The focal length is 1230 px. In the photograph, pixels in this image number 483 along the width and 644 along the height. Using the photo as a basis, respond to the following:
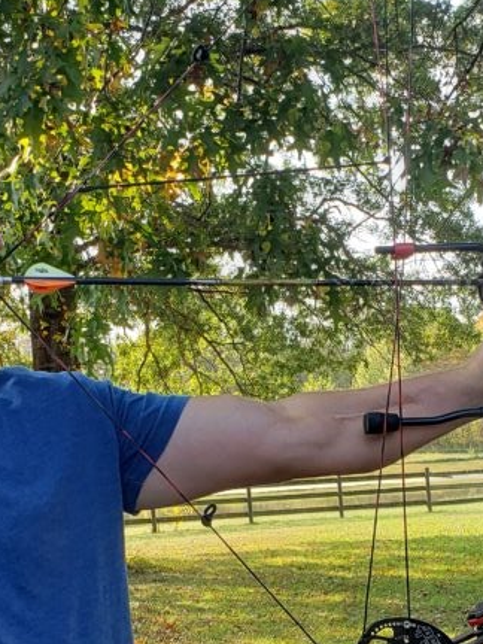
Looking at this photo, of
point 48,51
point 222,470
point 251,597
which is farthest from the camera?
point 251,597

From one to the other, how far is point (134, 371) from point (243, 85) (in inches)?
196

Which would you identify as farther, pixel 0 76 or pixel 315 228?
pixel 315 228

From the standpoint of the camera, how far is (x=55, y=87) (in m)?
6.15

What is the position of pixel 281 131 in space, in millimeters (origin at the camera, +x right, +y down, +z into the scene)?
(227, -1062, 7166)

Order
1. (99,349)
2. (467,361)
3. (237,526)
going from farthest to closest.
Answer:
(237,526) → (99,349) → (467,361)

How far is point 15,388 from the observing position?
1.82 meters

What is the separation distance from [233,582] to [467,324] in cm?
571

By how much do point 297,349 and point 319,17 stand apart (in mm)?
5510

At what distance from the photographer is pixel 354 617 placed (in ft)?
39.9

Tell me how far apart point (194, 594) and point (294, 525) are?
9721 millimetres

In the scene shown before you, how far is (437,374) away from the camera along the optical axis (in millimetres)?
2168

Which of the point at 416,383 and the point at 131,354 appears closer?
the point at 416,383

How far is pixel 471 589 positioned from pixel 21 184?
8444mm

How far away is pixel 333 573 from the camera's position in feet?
54.8

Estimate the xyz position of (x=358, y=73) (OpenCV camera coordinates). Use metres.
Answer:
(0.73, -1.51, 7.84)

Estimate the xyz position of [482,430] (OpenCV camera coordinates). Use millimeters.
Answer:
(701, 313, 3548)

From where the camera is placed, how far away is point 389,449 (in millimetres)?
2062

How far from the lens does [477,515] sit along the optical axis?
2527 centimetres

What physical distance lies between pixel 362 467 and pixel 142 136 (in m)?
5.34

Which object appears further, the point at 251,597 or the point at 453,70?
the point at 251,597

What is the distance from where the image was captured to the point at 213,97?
726cm

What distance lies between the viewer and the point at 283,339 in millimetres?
12798
